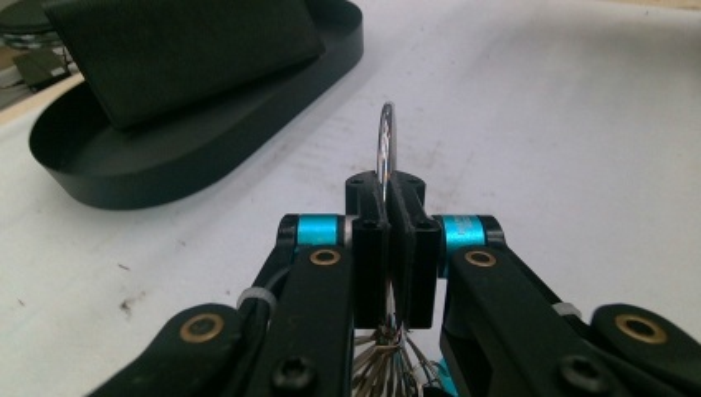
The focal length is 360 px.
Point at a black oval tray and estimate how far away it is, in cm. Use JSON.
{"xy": [149, 176], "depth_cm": 20.8}
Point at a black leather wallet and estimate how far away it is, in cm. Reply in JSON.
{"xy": [164, 52], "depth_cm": 27.6}
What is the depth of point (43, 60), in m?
1.78
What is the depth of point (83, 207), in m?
0.23
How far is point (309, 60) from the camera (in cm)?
33.0
